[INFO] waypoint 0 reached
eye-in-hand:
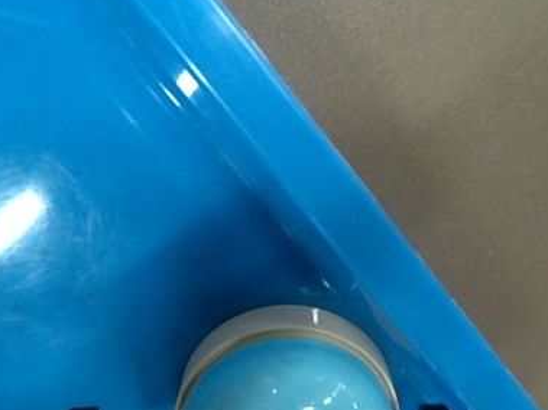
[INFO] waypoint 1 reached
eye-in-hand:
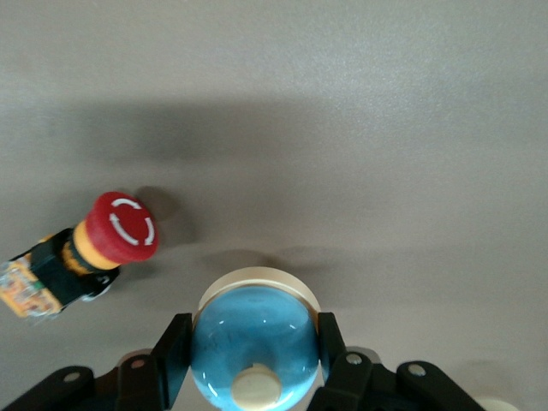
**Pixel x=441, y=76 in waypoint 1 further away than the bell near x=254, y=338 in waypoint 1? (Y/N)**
Y.

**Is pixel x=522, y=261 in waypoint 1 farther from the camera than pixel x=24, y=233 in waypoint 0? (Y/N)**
Y.

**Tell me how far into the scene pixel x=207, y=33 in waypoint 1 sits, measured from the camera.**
6.2 in.

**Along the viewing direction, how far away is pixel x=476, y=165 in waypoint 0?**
6.0 in.

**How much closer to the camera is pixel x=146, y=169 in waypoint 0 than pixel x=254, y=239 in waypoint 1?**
1.5 in.

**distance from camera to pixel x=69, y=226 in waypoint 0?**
6.1 in.

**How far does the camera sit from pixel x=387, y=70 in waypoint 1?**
6.3 in.

